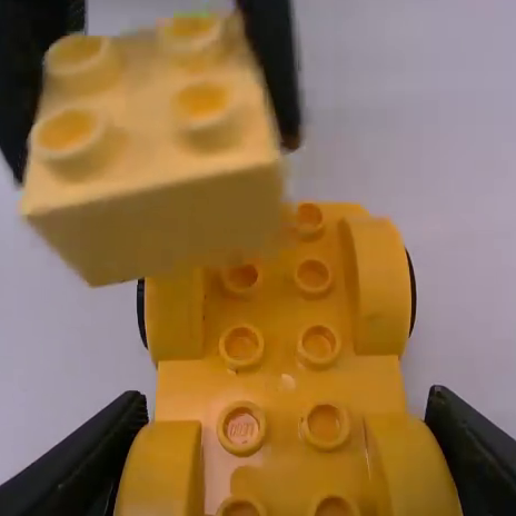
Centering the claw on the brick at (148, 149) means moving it two centimetres left and six centimetres up.
